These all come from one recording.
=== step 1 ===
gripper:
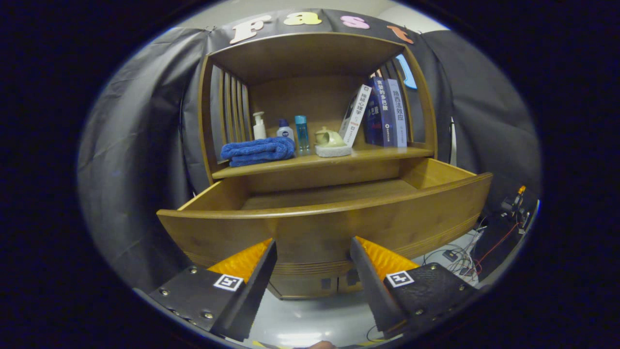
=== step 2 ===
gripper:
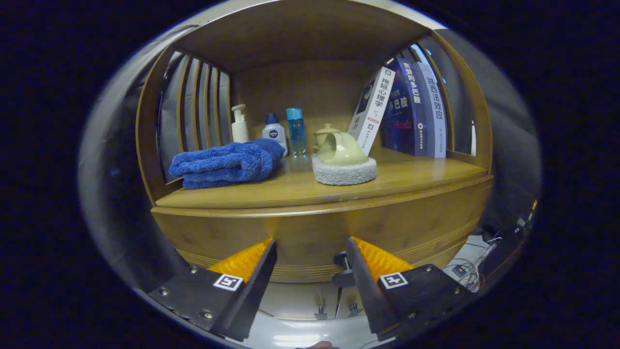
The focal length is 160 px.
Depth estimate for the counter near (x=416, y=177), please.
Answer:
161mm
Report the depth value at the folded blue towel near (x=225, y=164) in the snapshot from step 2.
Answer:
182mm
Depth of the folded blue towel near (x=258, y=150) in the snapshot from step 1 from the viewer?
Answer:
337mm
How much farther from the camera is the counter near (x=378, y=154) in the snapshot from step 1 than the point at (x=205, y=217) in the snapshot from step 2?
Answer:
185mm
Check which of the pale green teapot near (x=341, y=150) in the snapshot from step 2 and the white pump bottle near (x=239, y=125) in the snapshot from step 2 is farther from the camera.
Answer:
the white pump bottle
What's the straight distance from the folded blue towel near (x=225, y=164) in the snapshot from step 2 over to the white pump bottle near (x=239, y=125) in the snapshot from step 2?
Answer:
247mm
